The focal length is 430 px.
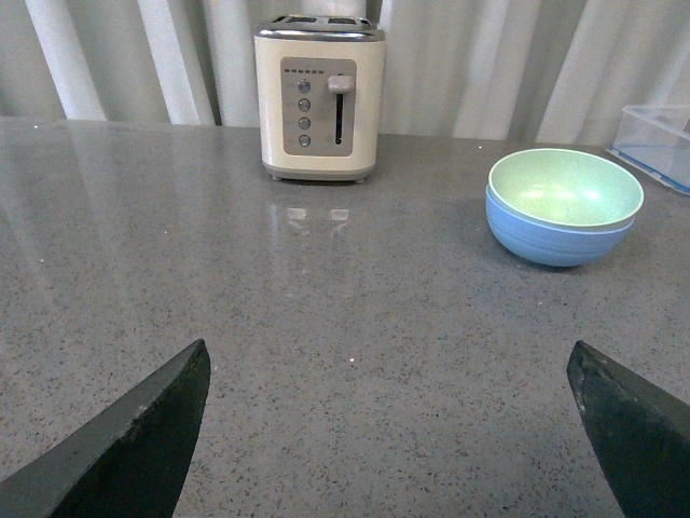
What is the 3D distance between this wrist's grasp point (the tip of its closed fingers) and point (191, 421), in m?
0.044

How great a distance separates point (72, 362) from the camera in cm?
28.7

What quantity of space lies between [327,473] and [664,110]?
32.35 inches

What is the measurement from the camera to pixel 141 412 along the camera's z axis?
0.073 metres

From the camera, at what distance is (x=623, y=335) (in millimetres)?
339

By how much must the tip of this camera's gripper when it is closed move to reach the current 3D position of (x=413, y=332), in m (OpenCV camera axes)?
(0.044, 0.030, 0.230)

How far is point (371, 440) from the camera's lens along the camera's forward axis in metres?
0.246

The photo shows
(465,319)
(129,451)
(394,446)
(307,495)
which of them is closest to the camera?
(129,451)

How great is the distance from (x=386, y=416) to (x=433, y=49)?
0.641 metres

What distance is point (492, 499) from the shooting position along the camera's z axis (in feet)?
0.719

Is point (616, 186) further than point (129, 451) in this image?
Yes

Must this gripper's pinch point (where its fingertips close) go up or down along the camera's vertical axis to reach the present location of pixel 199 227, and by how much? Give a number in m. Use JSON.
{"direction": "up", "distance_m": 0.063}

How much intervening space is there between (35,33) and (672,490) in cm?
95.0

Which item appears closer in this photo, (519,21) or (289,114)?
(289,114)

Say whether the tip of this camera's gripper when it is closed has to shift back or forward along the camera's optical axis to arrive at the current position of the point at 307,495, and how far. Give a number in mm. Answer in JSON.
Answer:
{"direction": "forward", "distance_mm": 114}

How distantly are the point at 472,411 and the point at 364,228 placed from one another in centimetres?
25.1

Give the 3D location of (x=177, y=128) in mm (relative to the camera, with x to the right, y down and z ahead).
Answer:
(-292, -238, 746)

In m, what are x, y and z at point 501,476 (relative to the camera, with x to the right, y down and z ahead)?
(0.085, 0.114, 0.231)

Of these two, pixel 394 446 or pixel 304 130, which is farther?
pixel 304 130

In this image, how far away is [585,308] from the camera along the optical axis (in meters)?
0.367

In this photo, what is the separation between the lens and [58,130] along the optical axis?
2.362 feet

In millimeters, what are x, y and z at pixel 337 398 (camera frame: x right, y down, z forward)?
(-4, 84, 273)

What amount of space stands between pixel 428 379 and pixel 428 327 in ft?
0.183

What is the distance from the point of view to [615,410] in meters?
0.085

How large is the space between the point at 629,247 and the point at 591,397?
450 mm

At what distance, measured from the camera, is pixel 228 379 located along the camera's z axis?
28.1 centimetres

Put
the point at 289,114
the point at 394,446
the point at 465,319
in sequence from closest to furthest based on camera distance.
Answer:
the point at 394,446
the point at 465,319
the point at 289,114
